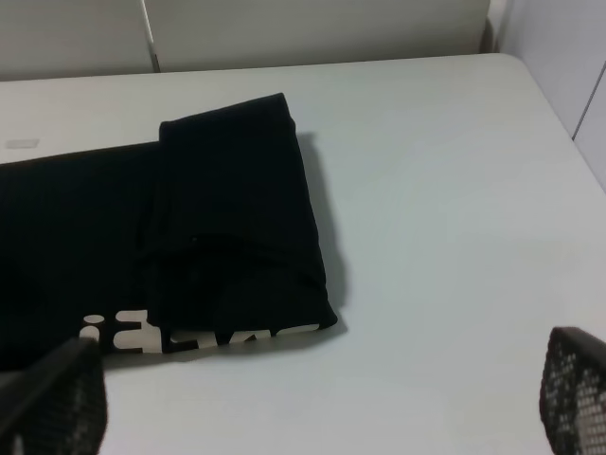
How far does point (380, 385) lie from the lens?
0.397 metres

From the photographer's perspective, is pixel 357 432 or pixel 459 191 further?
pixel 459 191

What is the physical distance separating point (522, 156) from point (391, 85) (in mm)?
171

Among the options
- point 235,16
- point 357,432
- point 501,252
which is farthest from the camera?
point 235,16

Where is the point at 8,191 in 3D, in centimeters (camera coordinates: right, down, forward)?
(-26.7, -3.3, 52.3)

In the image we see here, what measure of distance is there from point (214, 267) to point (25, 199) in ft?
0.709

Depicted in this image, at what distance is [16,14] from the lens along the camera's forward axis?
65.8 cm

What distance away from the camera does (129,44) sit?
695mm

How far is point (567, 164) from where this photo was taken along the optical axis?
0.555 m

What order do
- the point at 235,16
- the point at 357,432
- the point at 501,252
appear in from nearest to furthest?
1. the point at 357,432
2. the point at 501,252
3. the point at 235,16

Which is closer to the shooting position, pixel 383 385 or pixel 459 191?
pixel 383 385

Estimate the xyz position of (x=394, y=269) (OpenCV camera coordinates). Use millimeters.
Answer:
(73, 34, 468)

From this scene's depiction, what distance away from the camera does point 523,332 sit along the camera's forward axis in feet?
1.395

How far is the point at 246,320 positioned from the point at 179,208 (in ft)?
0.393

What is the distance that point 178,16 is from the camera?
676 mm

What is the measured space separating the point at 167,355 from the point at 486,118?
1.320 feet

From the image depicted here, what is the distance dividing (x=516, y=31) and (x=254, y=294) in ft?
1.652

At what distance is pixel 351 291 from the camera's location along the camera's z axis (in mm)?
454

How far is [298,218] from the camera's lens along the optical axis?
45.7 cm

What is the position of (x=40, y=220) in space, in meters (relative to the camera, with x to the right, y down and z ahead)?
(-0.228, -0.007, 0.501)

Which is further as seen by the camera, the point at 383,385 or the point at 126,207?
the point at 126,207

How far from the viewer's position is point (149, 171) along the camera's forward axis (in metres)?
0.540

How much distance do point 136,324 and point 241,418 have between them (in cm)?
10.1
